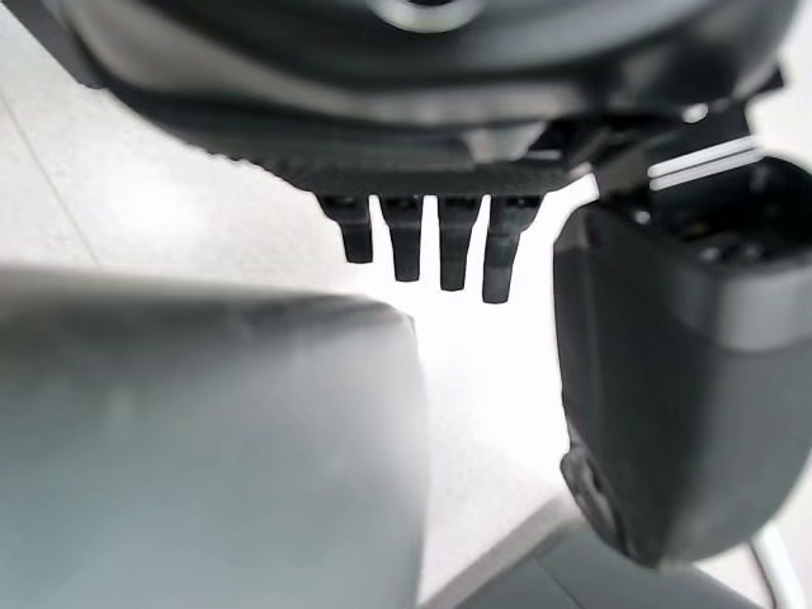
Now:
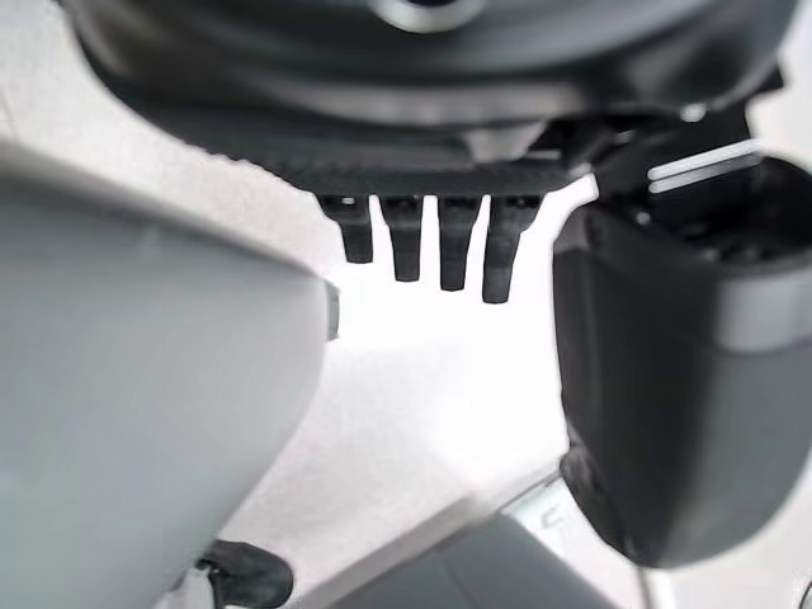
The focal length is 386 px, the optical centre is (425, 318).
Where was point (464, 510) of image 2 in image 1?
[556, 512]
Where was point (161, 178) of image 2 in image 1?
[209, 233]
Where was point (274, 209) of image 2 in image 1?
[317, 242]
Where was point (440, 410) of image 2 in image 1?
[514, 412]
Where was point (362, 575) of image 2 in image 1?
[463, 589]
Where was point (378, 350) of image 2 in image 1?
[441, 362]
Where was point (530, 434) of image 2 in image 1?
hidden
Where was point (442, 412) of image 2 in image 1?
[515, 415]
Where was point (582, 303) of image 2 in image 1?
on the gripper
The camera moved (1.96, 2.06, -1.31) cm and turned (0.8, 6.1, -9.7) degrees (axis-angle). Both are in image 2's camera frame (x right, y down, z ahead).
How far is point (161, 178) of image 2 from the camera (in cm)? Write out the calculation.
Same point in image 1: (209, 233)
Lens distortion: small
With the camera's turn undone = (209, 233) rotated by (-0.8, -6.1, 9.7) degrees = (171, 192)
Shift in y = 192 - 178 = 14 px
Pixels from centre = 192 - 318 = -126 px
Depth = (focal length · move down - pixels from centre · move ahead) / shift = (386 · 2.06 - (-126) · (-1.31)) / 14 = (795.16 - 165.06) / 14 = 630.1 / 14 = 45.0 cm
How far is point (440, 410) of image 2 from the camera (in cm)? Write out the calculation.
Same point in image 1: (514, 412)
Lens distortion: small
With the camera's turn undone = (514, 412) rotated by (-0.8, -6.1, 9.7) degrees = (455, 426)
Shift in y = 426 - 410 = 16 px
Pixels from centre = 426 - 318 = 108 px
Depth = (focal length · move down - pixels from centre · move ahead) / shift = (386 · 2.06 - 108 · (-1.31)) / 16 = (795.16 - (-141.48)) / 16 = 936.64 / 16 = 58.5 cm
